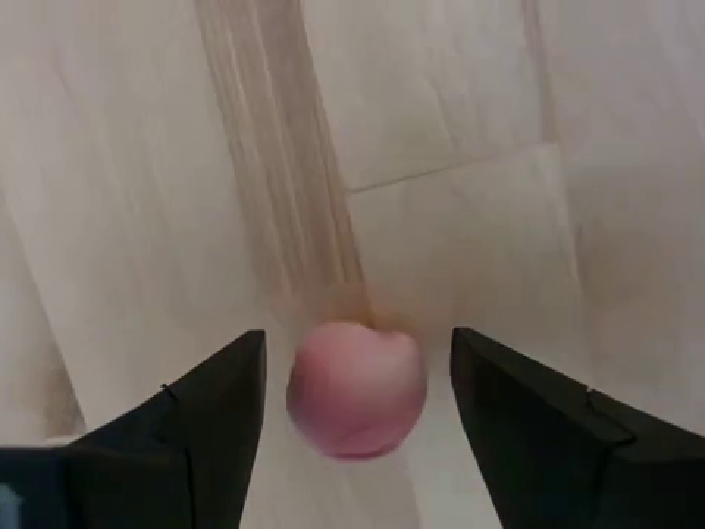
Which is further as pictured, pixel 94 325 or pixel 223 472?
pixel 94 325

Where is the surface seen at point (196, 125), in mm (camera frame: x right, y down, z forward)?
(-39, -34, 114)

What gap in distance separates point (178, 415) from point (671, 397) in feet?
0.358

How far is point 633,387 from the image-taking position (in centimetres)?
11.4

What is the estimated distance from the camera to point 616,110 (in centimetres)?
10.2

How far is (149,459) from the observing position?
1.83 inches

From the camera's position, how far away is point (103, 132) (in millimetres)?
118

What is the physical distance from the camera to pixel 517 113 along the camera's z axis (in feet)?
0.344

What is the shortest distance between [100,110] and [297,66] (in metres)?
0.053

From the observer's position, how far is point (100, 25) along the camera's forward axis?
112 millimetres

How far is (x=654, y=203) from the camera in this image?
0.105 metres

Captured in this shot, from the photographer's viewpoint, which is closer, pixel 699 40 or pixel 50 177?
pixel 699 40

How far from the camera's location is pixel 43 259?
0.128 metres

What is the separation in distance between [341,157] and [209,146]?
0.033 metres

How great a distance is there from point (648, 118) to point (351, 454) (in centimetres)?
9.2

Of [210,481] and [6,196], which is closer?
[210,481]

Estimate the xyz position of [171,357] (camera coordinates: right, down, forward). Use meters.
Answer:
(-0.051, 0.026, 0.129)

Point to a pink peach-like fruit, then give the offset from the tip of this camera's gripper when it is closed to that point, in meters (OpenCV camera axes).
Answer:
(354, 388), offset (-0.001, 0.006, -0.014)
